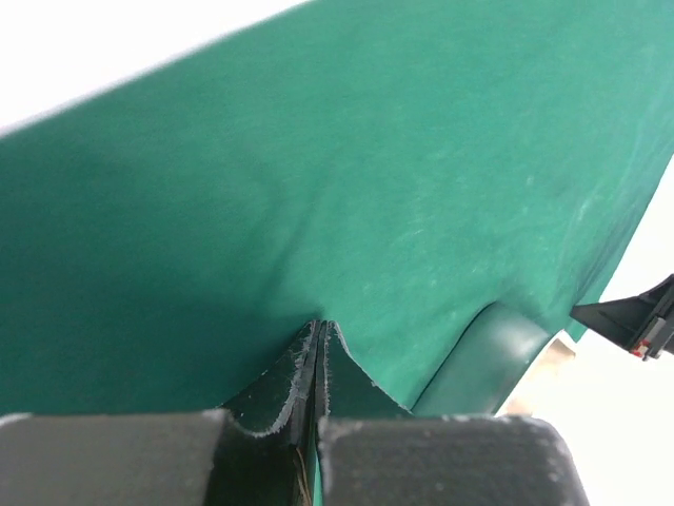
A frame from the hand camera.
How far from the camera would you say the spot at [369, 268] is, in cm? 14.9
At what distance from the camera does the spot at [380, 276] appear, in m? 0.158
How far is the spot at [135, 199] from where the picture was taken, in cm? 8.0
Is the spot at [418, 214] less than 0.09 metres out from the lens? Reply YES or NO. NO
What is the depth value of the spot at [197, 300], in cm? 10.3
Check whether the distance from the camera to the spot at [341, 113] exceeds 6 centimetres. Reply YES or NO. YES
